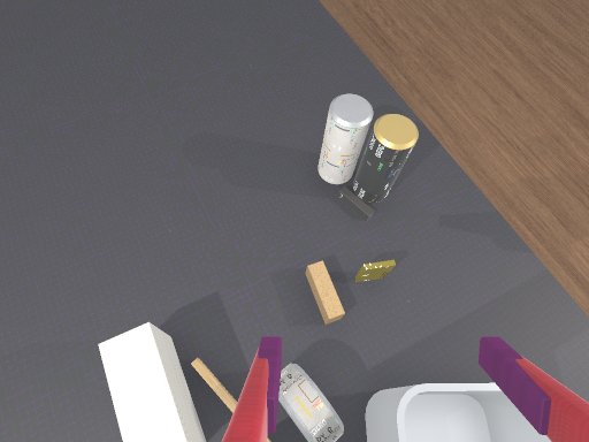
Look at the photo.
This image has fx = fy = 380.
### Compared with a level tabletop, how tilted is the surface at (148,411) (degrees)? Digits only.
0

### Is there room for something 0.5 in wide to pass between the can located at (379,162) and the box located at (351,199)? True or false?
False

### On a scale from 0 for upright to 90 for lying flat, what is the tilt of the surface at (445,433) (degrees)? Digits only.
90

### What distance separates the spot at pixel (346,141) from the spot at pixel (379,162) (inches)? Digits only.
1.9

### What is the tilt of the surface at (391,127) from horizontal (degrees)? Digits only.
0

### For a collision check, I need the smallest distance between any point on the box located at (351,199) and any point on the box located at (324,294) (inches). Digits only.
3.9

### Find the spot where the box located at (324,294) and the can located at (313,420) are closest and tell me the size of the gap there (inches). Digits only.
2.5

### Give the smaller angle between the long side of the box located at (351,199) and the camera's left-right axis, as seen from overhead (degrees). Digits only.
45

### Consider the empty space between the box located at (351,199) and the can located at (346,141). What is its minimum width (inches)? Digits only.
0.4

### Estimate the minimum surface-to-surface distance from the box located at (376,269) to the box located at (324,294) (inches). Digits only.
1.5

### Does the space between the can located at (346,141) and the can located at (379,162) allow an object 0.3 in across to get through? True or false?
False

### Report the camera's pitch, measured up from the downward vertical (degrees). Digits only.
26

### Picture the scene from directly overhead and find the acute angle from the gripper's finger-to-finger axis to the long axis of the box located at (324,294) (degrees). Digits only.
69

